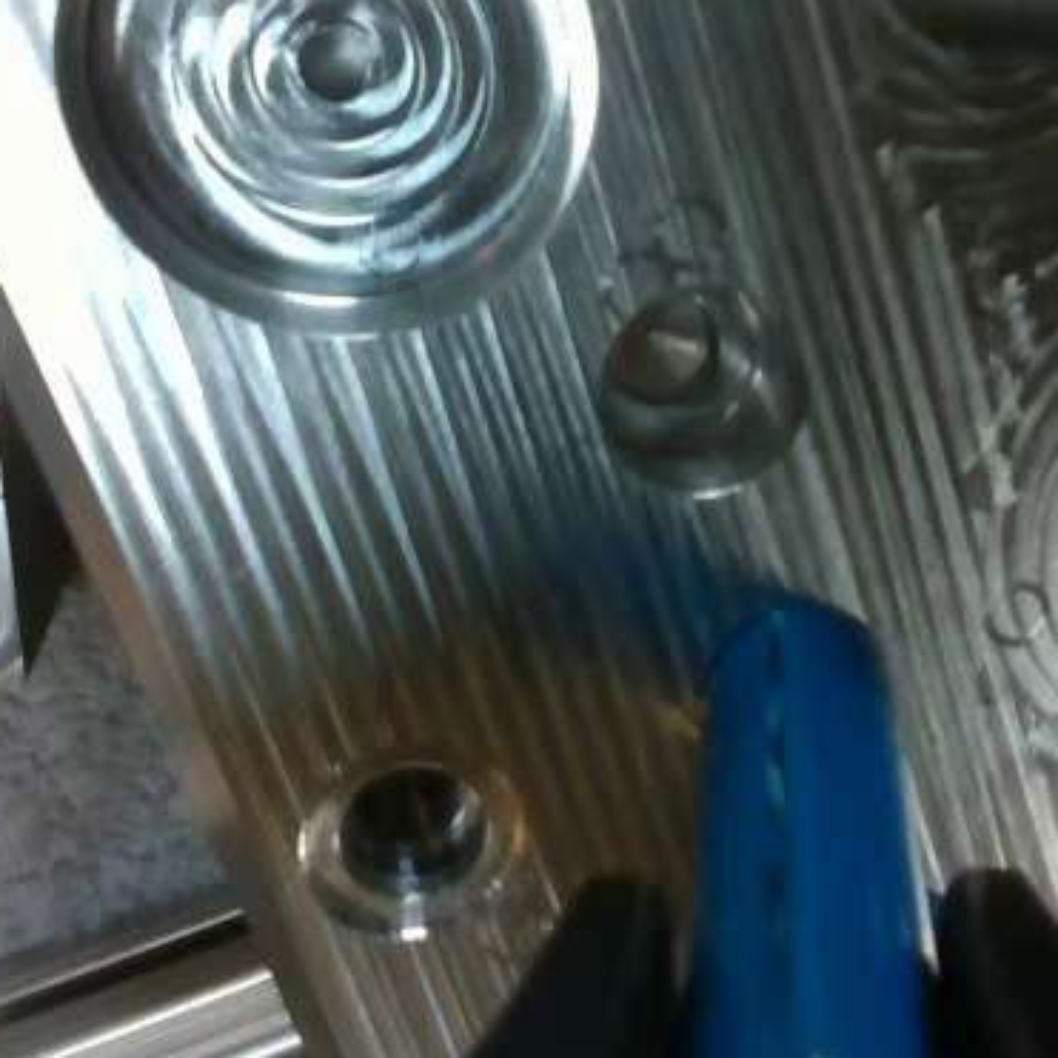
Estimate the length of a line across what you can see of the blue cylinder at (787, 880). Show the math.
Physical size: about 1.4 cm
Opposite edges: (702, 881), (910, 879)
Size in the image = sqrt((910 - 702)^2 + (881 - 879)^2) = 208 px
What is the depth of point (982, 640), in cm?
16.3
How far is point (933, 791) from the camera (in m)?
0.167
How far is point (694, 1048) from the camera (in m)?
0.100
